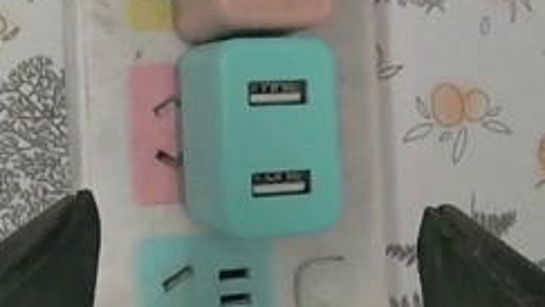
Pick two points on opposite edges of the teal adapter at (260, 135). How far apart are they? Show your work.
Real size ≈ 3.9 cm
Endpoints: (257, 39), (264, 239)
Size in pixels = √((264 − 257)² + (239 − 39)²) = 200 px
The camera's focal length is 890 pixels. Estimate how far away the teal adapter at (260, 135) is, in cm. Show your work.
Depth = focal length × real size ÷ size in pixels = 890 × 3.9 ÷ 200 = 17.4 cm
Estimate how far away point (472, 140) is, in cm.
27.3
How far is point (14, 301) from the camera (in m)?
0.101
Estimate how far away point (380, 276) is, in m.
0.230
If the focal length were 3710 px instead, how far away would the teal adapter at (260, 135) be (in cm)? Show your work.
Depth = focal length × real size ÷ size in pixels = 3710 × 3.9 ÷ 200 = 72.3 cm
